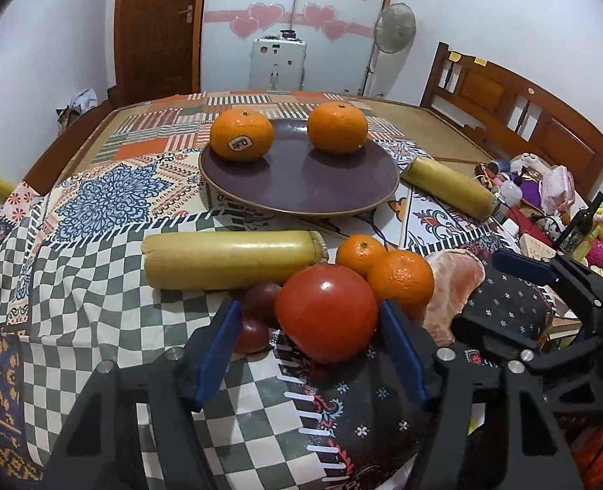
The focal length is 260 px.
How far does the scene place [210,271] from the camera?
0.429 feet

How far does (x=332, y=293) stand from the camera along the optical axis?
0.346 feet

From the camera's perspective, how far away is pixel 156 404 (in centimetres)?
5.0

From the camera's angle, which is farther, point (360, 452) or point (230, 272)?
point (230, 272)

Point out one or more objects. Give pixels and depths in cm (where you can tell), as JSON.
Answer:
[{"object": "wooden bench", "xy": [520, 105]}, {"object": "red tomato", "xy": [327, 312], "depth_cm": 10.2}, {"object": "dark plate", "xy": [298, 184], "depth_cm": 22.6}]

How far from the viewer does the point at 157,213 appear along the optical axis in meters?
0.196

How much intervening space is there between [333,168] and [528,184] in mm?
912

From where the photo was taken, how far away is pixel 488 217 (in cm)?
22.7

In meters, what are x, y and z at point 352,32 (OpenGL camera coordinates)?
(0.403, 1.774, -1.571)

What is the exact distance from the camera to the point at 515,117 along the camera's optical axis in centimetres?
85.4

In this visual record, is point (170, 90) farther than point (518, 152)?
Yes

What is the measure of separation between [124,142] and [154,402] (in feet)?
3.014

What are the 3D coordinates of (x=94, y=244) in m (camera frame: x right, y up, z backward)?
(-0.173, -0.001, -0.163)

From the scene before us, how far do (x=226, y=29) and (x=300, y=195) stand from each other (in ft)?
6.678

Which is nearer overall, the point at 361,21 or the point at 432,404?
the point at 432,404

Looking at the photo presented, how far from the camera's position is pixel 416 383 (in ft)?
0.212

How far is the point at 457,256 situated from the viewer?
16.2cm

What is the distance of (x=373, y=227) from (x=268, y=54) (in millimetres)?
1694
